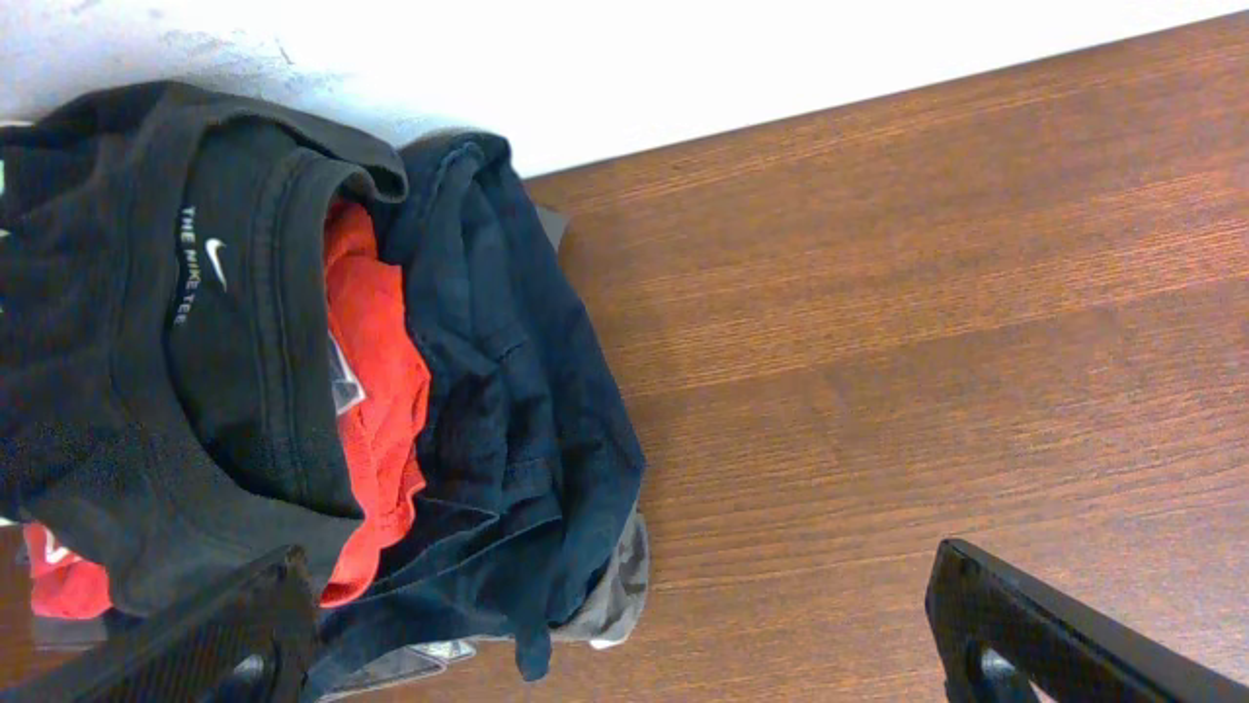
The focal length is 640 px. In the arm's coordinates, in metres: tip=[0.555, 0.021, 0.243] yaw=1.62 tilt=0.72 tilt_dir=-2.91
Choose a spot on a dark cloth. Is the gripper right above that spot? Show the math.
Dark cloth: pixel (110, 475)
Going straight down, the gripper lands at: (697, 533)
Offset right in the image ~ -0.196 m
Offset up in the image ~ 0.020 m
Image right, in the arm's axes = (cos(yaw), sin(yaw)) = (cos(1.62), sin(1.62)) = (-0.049, 0.999)
Image up, in the arm's axes = (-sin(yaw), cos(yaw)) = (-0.999, -0.049)
Move = offset right * image right + offset up * image up = -0.196 * (-0.049, 0.999) + 0.020 * (-0.999, -0.049) = (-0.010, -0.197) m
New position = tip + move = (0.555, 0.021) + (-0.010, -0.197) = (0.545, -0.176) m
Distance to move = sqrt((-0.010)**2 + (-0.197)**2) = 0.197 m
Lined up (within 0.02 m)? 0.197 >= 0.02, so no
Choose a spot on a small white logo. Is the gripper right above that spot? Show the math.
Small white logo: pixel (215, 245)
Going straight down, the gripper lands at: (697, 533)
Offset right in the image ~ -0.161 m
Offset up in the image ~ 0.101 m
Image right, in the arm's axes = (cos(yaw), sin(yaw)) = (cos(1.62), sin(1.62)) = (-0.049, 0.999)
Image up, in the arm's axes = (-sin(yaw), cos(yaw)) = (-0.999, -0.049)
Move = offset right * image right + offset up * image up = -0.161 * (-0.049, 0.999) + 0.101 * (-0.999, -0.049) = (-0.093, -0.166) m
New position = tip + move = (0.555, 0.021) + (-0.093, -0.166) = (0.462, -0.145) m
Distance to move = sqrt((-0.093)**2 + (-0.166)**2) = 0.190 m
Lined up (within 0.02 m)? 0.190 >= 0.02, so no
